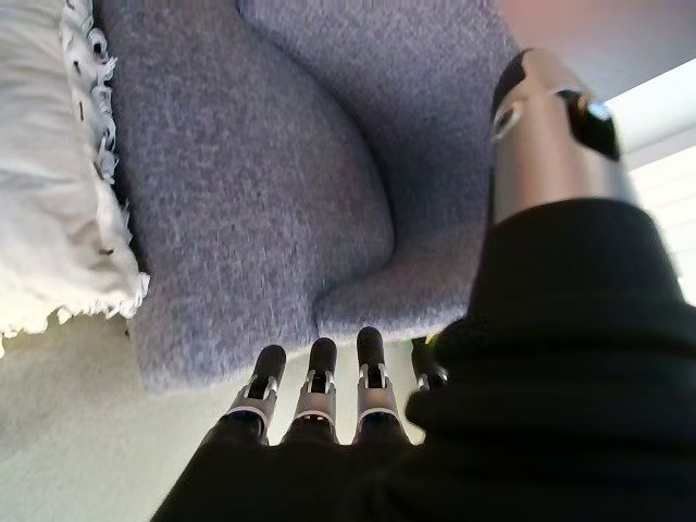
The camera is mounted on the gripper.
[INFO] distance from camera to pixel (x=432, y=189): 71.7cm
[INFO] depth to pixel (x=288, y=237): 44.0cm
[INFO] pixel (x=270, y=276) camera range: 40.3cm
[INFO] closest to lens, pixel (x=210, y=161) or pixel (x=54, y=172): pixel (x=54, y=172)
